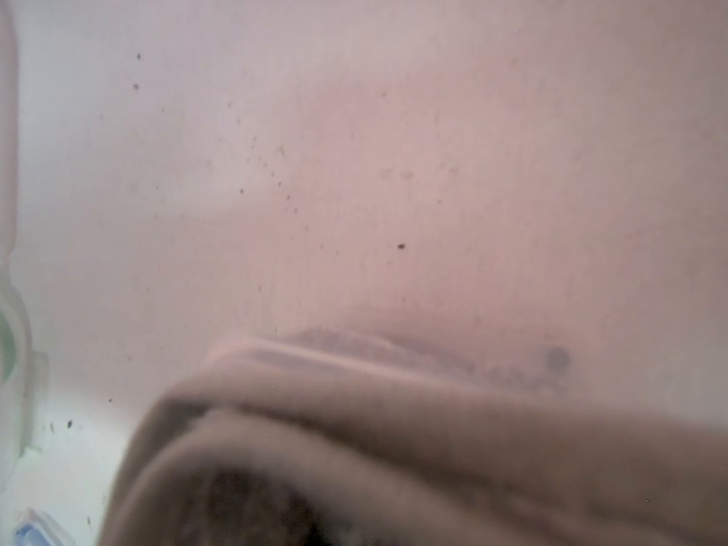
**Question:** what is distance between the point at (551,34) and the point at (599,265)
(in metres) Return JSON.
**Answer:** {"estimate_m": 0.05}

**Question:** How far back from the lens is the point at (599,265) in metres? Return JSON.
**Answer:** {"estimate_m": 0.07}

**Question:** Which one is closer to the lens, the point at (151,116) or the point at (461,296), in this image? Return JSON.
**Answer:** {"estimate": "point at (461,296)"}

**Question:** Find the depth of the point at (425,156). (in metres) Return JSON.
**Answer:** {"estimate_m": 0.08}

